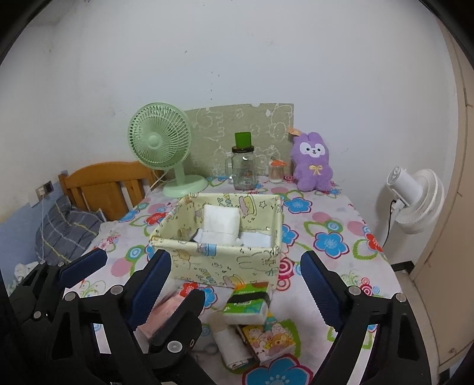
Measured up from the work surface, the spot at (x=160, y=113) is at 11.2 inches.
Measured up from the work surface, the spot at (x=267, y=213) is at 2.4 inches.
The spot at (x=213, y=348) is 0.0 inches above the work surface.
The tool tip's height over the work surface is 6.5 inches.
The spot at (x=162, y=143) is 7.7 inches above the work surface.
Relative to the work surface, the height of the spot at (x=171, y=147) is 7.1 inches.
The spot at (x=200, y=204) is 3.0 inches above the work surface.
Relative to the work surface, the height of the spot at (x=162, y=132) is 9.0 inches.
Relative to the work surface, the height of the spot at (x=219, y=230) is 2.0 inches.
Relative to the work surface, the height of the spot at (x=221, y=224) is 2.3 inches.
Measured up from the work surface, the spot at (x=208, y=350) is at 0.0 inches.
